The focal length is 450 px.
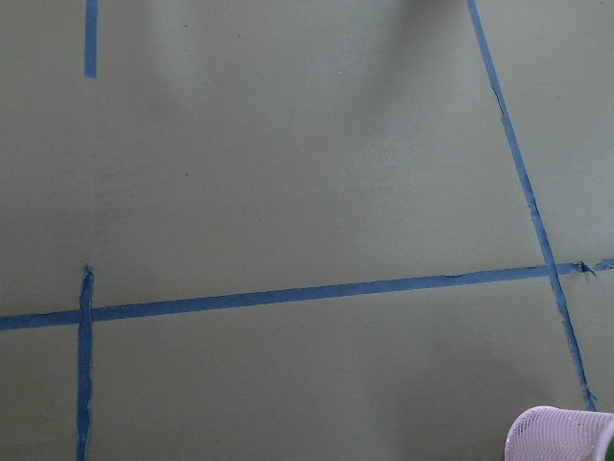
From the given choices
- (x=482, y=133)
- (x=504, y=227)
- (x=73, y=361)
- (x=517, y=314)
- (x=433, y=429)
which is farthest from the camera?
(x=482, y=133)

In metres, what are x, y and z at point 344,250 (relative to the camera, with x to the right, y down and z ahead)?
(0.032, 0.015, 0.385)

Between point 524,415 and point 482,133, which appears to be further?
point 482,133

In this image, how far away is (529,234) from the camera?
424 millimetres

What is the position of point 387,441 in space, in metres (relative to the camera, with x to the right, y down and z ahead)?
(0.061, 0.160, 0.342)

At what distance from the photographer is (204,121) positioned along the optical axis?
399 millimetres

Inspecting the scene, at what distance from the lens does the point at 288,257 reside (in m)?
0.374

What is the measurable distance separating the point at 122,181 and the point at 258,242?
0.403 feet

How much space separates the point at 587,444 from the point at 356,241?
0.218m

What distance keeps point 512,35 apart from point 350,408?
43.9 centimetres

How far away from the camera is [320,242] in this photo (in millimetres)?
383

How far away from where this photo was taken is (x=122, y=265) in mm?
347

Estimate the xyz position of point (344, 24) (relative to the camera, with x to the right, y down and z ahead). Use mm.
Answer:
(39, -216, 462)

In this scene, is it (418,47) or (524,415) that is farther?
(418,47)

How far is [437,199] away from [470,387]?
167mm

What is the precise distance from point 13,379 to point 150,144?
205 mm

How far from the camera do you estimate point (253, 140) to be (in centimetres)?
40.2

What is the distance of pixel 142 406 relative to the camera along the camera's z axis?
1.048 ft

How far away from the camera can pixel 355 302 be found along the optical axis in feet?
1.221

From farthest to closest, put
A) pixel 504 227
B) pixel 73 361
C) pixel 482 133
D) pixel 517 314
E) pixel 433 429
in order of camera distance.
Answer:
pixel 482 133 > pixel 504 227 > pixel 517 314 > pixel 433 429 > pixel 73 361

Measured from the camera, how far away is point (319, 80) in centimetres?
43.5

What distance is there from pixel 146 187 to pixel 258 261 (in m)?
0.112
